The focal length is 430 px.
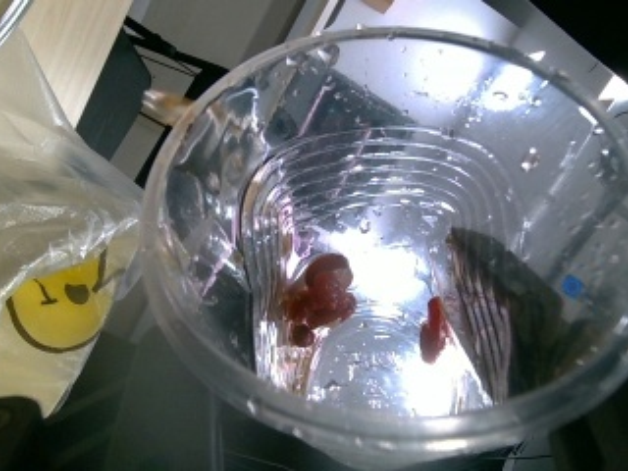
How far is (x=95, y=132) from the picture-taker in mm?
1093

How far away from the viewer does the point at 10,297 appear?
0.866ft

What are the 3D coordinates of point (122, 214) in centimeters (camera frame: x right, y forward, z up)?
(-11.6, 26.4, 1.3)

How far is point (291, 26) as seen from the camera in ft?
5.061

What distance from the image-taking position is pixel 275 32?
5.058ft

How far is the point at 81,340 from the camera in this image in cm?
27.8

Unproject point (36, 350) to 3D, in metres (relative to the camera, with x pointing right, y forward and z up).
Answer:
(-0.174, 0.273, -0.072)

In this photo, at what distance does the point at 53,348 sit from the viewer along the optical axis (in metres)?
0.275

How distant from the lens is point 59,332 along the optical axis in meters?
0.274

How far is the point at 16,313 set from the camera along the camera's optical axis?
0.266 m

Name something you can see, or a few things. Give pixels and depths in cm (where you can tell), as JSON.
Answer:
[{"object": "bag", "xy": [50, 293], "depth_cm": 26.8}, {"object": "cup", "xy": [542, 197]}]
